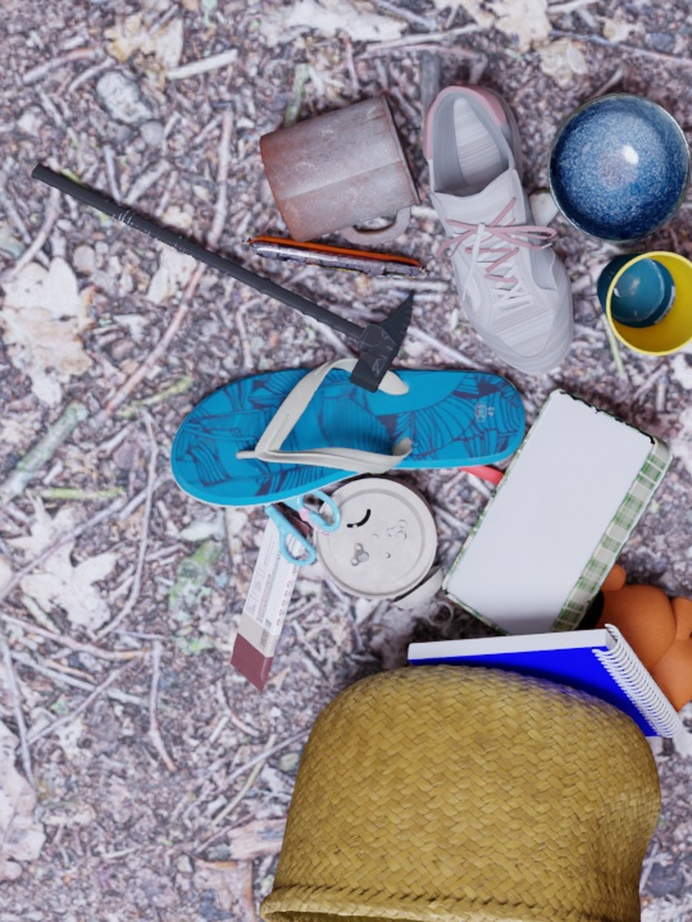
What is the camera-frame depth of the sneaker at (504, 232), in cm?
90.4
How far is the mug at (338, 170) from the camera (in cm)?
93.1
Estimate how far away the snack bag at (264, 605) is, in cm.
102.9
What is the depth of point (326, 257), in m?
0.951
